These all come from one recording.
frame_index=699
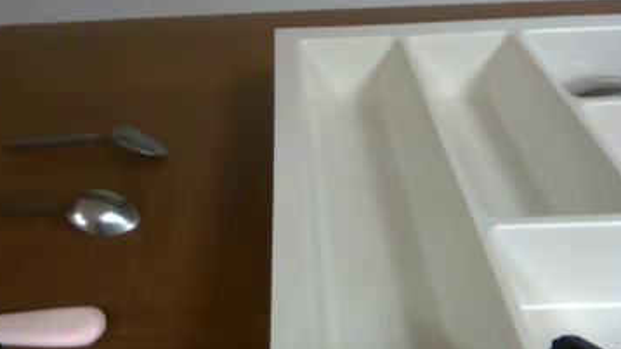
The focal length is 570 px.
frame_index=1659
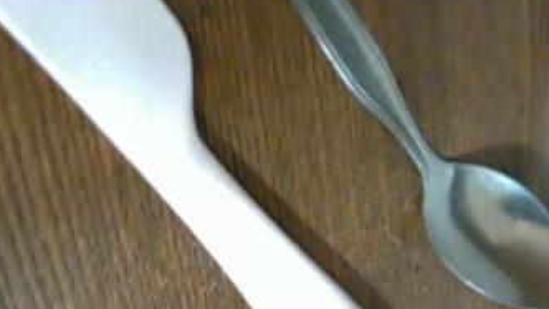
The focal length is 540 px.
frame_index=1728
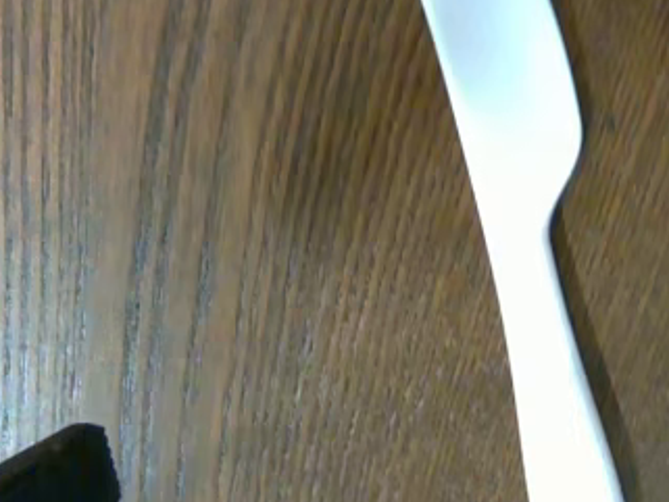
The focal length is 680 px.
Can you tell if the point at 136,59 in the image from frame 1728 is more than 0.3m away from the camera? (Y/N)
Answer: N
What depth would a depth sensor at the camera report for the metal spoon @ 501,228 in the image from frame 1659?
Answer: 0.139m
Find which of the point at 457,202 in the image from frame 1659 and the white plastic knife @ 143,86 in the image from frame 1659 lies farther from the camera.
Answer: The point at 457,202 in the image from frame 1659
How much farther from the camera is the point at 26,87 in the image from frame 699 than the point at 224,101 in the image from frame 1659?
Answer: 0.360m
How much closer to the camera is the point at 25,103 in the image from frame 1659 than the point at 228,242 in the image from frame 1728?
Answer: 0.043m
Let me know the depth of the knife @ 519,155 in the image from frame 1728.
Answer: 0.123m
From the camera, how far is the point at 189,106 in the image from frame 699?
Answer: 0.434m
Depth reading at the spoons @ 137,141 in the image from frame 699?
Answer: 0.386m
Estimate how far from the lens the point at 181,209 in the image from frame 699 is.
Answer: 0.340m
